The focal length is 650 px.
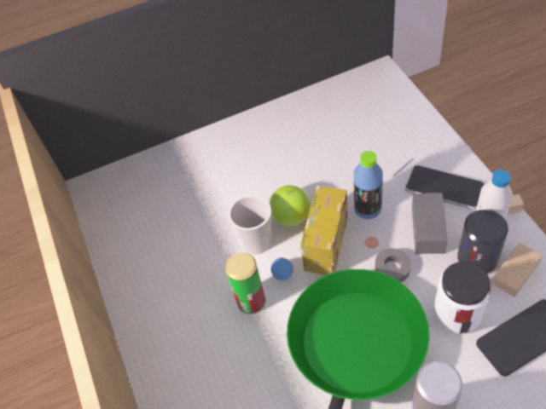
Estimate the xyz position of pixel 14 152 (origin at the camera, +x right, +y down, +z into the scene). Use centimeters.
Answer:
(-102.6, -20.5, 258.8)

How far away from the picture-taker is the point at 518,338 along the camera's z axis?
1.08 meters

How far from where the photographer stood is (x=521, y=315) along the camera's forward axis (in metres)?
1.10

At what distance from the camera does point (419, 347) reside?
42.29 inches

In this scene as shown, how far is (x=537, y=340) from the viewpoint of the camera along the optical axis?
1076mm

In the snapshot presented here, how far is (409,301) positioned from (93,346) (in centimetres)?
52.9

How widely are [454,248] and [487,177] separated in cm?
18.8

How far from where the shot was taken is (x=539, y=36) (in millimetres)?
2664

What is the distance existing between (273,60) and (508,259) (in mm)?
643

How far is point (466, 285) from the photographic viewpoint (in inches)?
40.69

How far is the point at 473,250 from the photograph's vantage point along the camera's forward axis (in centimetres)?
111.3

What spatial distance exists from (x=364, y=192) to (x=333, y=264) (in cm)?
14.7

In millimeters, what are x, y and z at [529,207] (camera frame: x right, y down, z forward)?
(870, 10, 2170)

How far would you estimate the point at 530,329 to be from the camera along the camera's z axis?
3.572 ft

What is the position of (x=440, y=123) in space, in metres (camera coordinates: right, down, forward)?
(0.365, -0.175, 1.396)

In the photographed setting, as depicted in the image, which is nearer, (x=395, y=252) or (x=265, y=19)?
(x=395, y=252)

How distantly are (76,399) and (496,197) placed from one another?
141.4 centimetres

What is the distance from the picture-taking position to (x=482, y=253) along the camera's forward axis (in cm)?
110.8

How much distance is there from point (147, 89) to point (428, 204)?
2.000ft
